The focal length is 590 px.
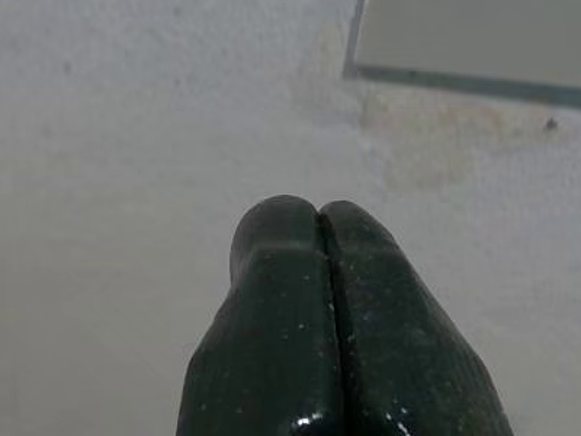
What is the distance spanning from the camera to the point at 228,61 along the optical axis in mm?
225

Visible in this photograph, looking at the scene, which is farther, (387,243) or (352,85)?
(352,85)

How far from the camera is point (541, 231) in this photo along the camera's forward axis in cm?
28.2

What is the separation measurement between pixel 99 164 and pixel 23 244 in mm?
57

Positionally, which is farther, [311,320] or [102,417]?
[102,417]

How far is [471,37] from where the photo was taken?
22.4 cm

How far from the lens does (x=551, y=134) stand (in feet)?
0.83

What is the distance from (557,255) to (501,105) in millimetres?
90

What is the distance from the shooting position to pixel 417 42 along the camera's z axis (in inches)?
8.85

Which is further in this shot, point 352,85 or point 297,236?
point 352,85

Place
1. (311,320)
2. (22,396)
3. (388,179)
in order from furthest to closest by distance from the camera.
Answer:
(22,396), (388,179), (311,320)

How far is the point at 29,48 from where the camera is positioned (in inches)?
8.51

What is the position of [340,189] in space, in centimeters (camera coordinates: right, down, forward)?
(2.2, -1.3, 26.2)

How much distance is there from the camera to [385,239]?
8.6 centimetres

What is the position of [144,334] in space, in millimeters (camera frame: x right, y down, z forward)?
(-75, 59, 303)

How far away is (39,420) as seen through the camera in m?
0.33

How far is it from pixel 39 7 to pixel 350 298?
19.1cm

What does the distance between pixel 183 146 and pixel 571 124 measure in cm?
16.4

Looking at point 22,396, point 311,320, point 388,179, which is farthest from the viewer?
point 22,396

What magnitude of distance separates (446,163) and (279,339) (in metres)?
0.21

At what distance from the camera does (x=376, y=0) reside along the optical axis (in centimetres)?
21.4

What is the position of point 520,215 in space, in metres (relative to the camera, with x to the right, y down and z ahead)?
(0.106, -0.001, 0.276)

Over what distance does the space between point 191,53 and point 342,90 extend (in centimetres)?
6.2
